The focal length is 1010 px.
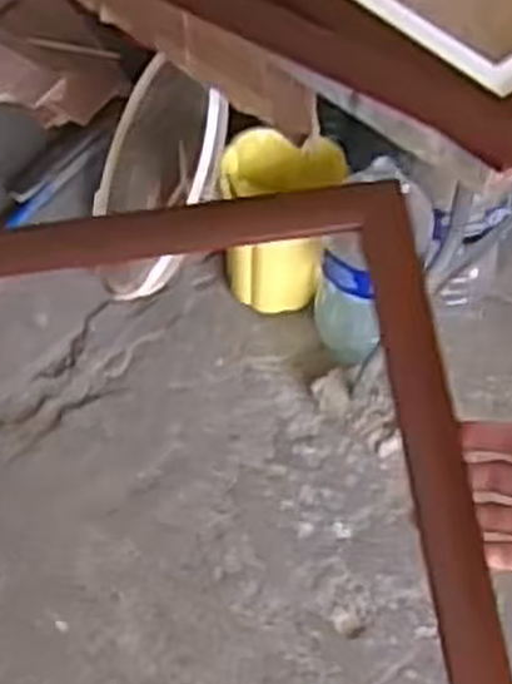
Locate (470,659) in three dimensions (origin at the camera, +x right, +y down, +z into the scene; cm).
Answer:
(11.6, 17.2, 53.3)

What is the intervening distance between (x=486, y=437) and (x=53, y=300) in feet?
4.463

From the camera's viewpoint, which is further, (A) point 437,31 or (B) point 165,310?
(B) point 165,310

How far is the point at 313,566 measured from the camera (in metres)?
1.554

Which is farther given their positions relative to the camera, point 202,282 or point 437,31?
point 202,282

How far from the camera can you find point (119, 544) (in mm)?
1579

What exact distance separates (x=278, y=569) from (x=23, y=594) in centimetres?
40.1

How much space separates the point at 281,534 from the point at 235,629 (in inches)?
6.92

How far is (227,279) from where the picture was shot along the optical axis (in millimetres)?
1842

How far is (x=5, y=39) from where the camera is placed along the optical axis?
227.8 cm

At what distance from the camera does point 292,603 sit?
1.521m

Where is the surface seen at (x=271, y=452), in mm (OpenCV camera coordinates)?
(25, 188, 1689)

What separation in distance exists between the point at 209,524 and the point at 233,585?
11.4cm

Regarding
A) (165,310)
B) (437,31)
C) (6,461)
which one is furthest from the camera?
(165,310)

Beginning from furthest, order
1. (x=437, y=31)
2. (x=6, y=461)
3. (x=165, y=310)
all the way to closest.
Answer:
1. (x=165, y=310)
2. (x=6, y=461)
3. (x=437, y=31)

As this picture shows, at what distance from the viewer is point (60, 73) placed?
2199 millimetres

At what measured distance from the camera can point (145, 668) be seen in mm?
1451

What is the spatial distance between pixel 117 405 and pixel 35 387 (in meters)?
0.148

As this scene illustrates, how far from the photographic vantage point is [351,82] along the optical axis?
1074 mm

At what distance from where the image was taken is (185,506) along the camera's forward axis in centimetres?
162.6

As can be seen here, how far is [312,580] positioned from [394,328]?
1.001 m

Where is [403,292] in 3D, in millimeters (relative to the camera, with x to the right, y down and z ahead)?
(88, -28, 620)
